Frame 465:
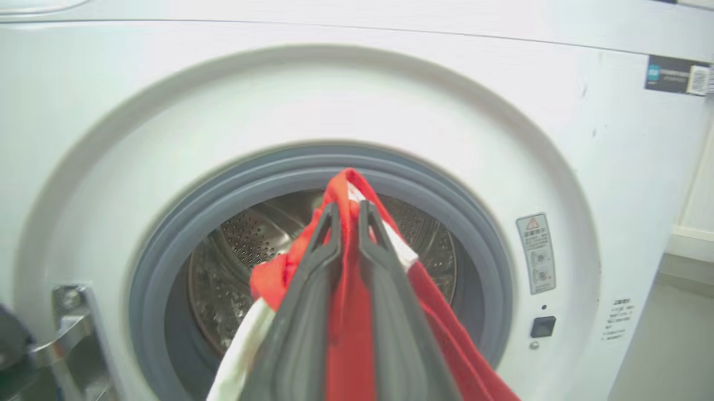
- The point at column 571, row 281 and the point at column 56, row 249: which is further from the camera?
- The point at column 571, row 281
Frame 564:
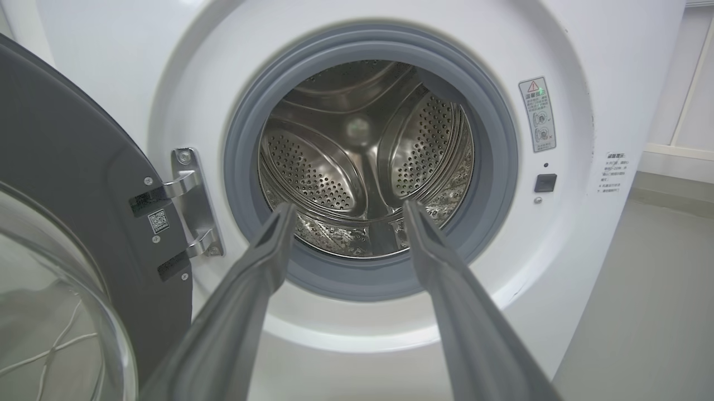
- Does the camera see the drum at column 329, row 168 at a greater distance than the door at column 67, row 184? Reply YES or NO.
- YES
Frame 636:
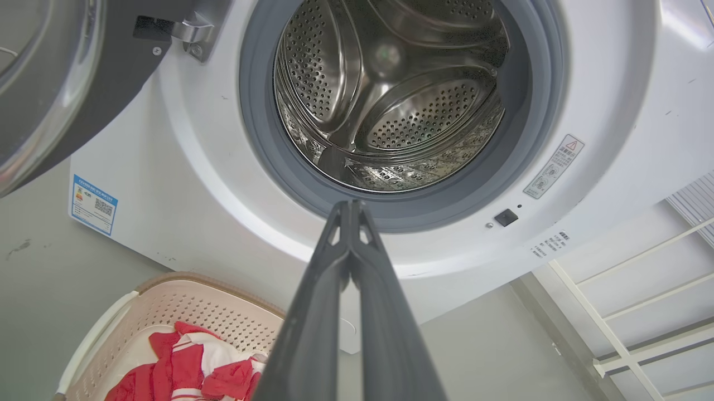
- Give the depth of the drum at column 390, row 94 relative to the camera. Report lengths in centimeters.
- 66.1 centimeters
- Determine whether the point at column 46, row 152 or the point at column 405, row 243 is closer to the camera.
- The point at column 46, row 152
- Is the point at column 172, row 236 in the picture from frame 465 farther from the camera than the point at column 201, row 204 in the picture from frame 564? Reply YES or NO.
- NO
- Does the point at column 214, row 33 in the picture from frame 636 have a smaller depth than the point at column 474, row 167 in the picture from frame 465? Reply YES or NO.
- NO
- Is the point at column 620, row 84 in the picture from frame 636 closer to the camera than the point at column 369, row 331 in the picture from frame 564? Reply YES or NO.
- YES
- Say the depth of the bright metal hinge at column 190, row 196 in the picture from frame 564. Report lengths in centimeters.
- 32.1 centimeters
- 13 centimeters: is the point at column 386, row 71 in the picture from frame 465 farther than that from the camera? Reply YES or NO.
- YES
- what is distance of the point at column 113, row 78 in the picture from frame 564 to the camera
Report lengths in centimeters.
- 25.7 centimeters
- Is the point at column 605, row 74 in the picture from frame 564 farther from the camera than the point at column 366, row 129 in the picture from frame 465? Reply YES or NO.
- YES
